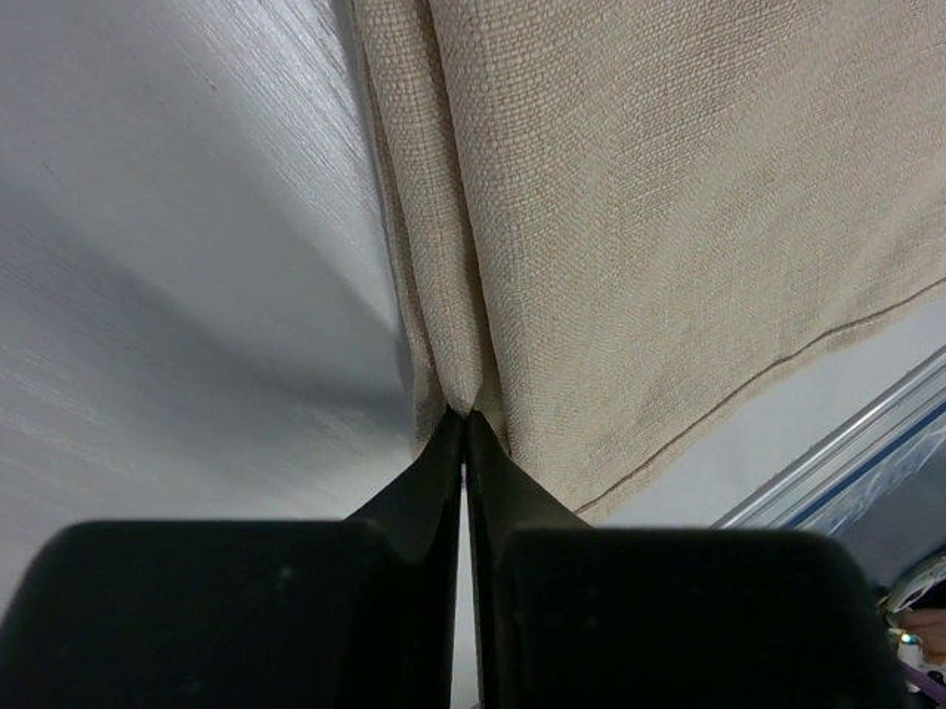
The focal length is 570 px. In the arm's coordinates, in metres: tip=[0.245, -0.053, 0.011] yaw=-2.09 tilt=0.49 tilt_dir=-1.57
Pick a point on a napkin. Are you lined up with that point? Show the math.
Napkin: at (665, 222)
Spot straight below the gripper: (466, 420)
Offset right in the picture ≈ 0.048 m
Offset up in the picture ≈ 0.049 m
Picture right, in the arm's axes = (cos(yaw), sin(yaw)) = (cos(-2.09), sin(-2.09)) = (-0.496, -0.868)
Picture up, in the arm's axes = (-sin(yaw), cos(yaw)) = (0.868, -0.496)
Move = offset right × picture right + offset up × picture up = 0.048 × (-0.496, -0.868) + 0.049 × (0.868, -0.496) = (0.019, -0.066) m
New position = tip + move = (0.245, -0.053) + (0.019, -0.066) = (0.264, -0.119) m
Distance to move = √(0.019² + (-0.066)²) = 0.069 m
Lined up (within 0.02 m)? 0.069 ≥ 0.02, so no
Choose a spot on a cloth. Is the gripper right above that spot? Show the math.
Cloth: at (461, 396)
Spot straight below the gripper: (466, 420)
Offset right in the picture ≈ -0.004 m
Offset up in the picture ≈ 0.013 m
Picture right, in the arm's axes = (cos(yaw), sin(yaw)) = (cos(-2.09), sin(-2.09)) = (-0.496, -0.868)
Picture up, in the arm's axes = (-sin(yaw), cos(yaw)) = (0.868, -0.496)
Move = offset right × picture right + offset up × picture up = -0.004 × (-0.496, -0.868) + 0.013 × (0.868, -0.496) = (0.013, -0.003) m
New position = tip + move = (0.245, -0.053) + (0.013, -0.003) = (0.258, -0.056) m
Distance to move = √(0.013² + (-0.003)²) = 0.013 m
Lined up (within 0.02 m)? 0.013 < 0.02, so yes
